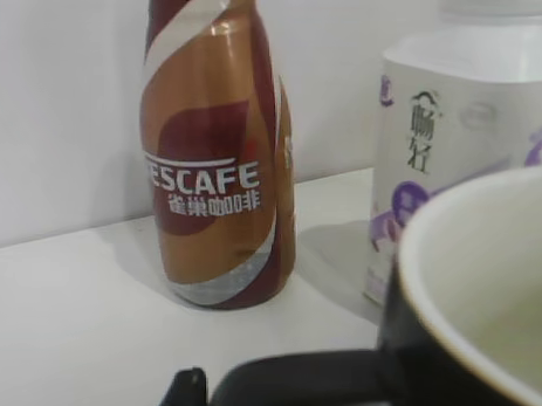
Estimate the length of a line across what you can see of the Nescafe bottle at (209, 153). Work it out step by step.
True size ≈ 5.3 cm
Edges: (145, 157), (290, 149)
Size in the image = √((290 − 145)² + (157 − 149)²) = 145 px
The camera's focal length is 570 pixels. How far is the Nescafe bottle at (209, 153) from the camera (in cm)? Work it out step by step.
Depth = focal length × true size ÷ size in the image = 570 × 5.3 ÷ 145 = 20.8 cm
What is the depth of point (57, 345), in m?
0.219
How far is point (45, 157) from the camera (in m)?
0.279
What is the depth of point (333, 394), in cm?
8.2
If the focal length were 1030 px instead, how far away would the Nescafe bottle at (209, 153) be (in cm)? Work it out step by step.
Depth = focal length × true size ÷ size in the image = 1030 × 5.3 ÷ 145 = 37.6 cm
